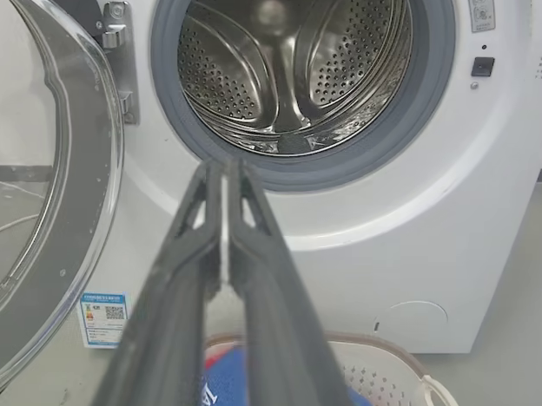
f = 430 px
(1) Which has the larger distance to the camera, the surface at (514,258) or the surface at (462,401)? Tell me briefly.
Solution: That would be the surface at (514,258).
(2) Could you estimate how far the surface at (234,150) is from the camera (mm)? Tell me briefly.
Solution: 539 mm, roughly.
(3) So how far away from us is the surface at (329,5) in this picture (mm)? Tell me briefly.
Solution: Depth: 804 mm.
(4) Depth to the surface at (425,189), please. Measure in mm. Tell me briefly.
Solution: The camera is 569 mm from the surface at (425,189).
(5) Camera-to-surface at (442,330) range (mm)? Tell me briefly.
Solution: It's 697 mm away.
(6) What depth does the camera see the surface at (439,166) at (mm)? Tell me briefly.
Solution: The surface at (439,166) sits about 554 mm away.
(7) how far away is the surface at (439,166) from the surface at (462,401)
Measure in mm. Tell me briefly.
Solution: That's roughly 374 mm.
